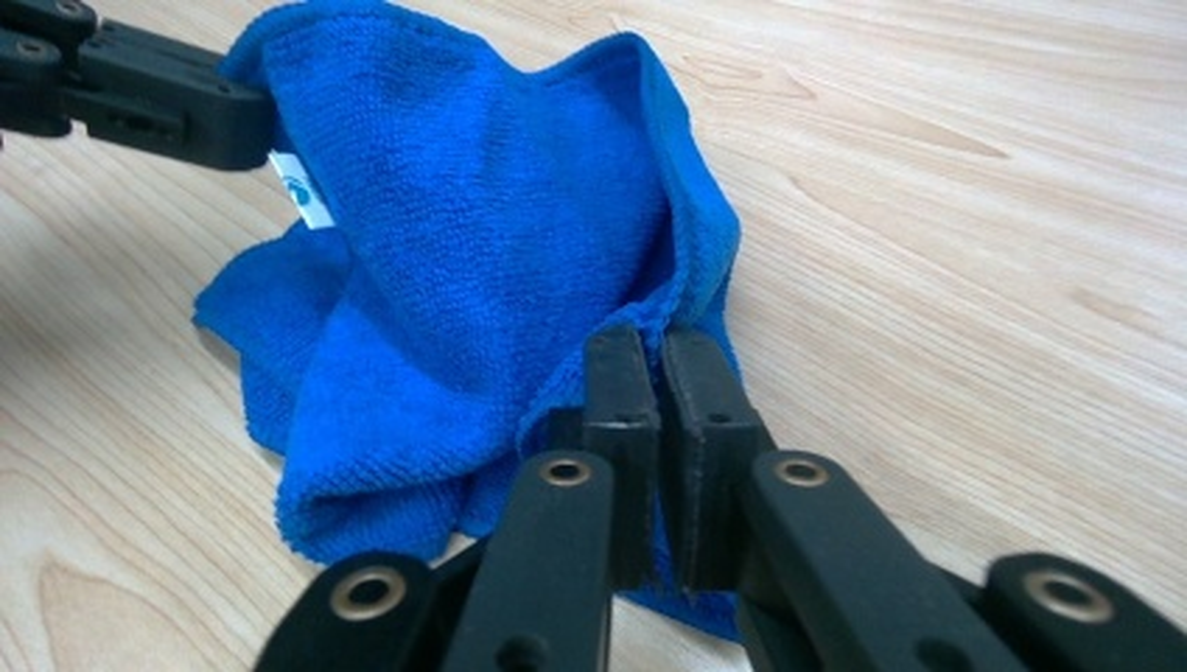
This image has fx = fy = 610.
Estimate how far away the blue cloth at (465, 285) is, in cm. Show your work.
Real span ~ 12.6 cm
Edges: (435, 551), (493, 51)
Span in the image = sqrt((493 - 435)**2 + (551 - 51)**2) = 503 px
Depth = focal length * real span / span in the image = 610 * 12.6 / 503 = 15.3 cm
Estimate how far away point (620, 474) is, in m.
0.075
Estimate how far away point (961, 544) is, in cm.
13.6
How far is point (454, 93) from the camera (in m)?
0.153
